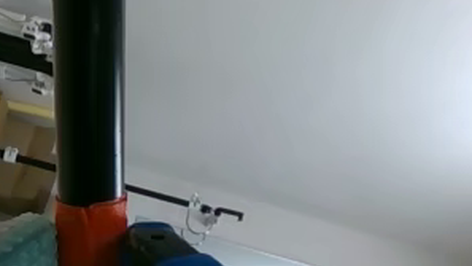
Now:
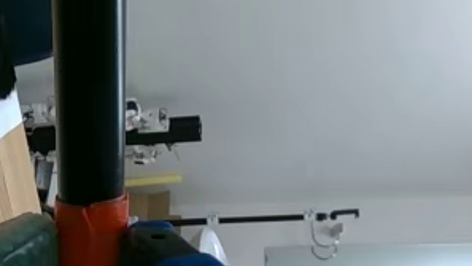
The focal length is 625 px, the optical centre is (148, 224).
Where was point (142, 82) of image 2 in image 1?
hidden
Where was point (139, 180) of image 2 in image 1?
[30, 108]
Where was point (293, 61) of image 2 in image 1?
[226, 42]
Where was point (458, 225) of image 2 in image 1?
[319, 249]
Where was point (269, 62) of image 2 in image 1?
[203, 35]
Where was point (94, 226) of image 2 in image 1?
moved
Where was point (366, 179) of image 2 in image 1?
[253, 180]
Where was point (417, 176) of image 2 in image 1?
[299, 192]
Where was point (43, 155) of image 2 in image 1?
out of view
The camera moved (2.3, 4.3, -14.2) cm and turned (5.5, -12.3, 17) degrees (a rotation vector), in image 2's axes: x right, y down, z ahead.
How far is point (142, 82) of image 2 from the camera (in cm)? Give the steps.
In image 1: hidden, so can't triangulate
Estimated depth: about 203.8 cm
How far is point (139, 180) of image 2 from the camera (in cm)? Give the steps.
In image 1: (30, 108)
Lens distortion: small
Corrected for the turn = (30, 108) rotated by (-5.5, 12.3, -17) degrees = (145, 189)
Shift in y = 189 - 180 = 9 px, too small to triangulate
Estimated depth: about 263.2 cm
